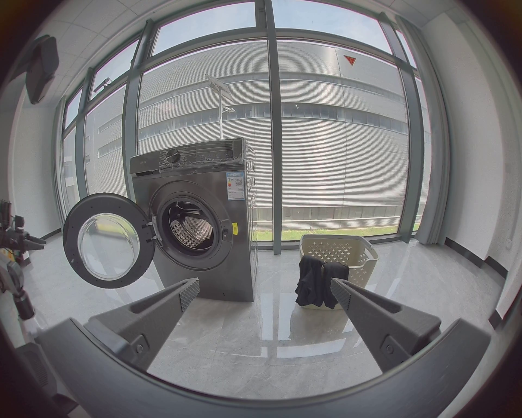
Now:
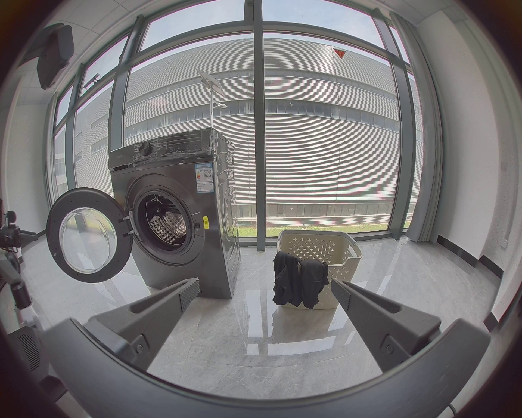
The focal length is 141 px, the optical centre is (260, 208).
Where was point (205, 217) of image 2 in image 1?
[234, 223]
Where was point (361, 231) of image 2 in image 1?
[372, 234]
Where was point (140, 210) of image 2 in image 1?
[164, 216]
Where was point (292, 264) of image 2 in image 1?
[316, 267]
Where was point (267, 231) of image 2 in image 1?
[282, 235]
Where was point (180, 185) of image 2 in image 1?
[209, 192]
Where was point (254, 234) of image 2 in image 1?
[270, 238]
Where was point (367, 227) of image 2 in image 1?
[375, 230]
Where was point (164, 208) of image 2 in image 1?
[183, 213]
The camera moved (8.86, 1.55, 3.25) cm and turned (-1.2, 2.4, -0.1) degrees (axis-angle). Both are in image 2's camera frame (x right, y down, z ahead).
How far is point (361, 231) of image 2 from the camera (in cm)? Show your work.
Same point in image 1: (372, 234)
Lens distortion: too large to triangulate
Depth by eye: about 129.6 cm
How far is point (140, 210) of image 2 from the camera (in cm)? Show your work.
Same point in image 1: (164, 216)
Lens distortion: too large to triangulate
Depth by eye: about 56.0 cm
